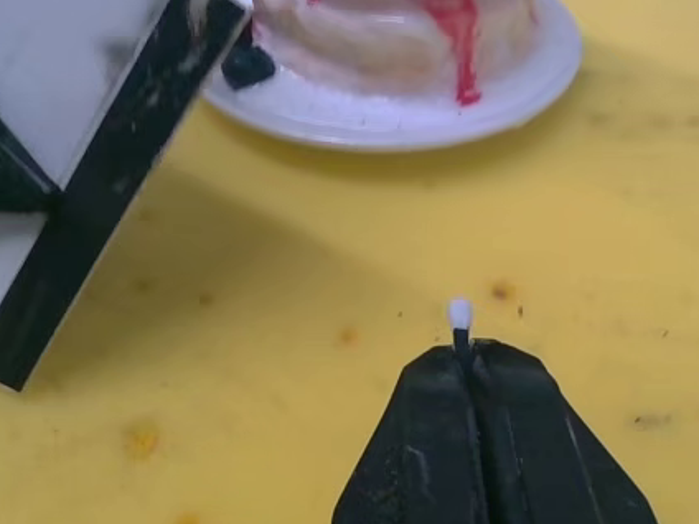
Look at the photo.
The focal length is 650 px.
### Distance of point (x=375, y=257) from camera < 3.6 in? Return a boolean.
False

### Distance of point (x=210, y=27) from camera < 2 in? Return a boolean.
False

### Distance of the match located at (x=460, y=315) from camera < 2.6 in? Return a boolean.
False

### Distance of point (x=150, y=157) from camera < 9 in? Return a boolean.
True

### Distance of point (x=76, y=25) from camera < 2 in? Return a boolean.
False

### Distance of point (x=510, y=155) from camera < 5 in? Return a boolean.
False

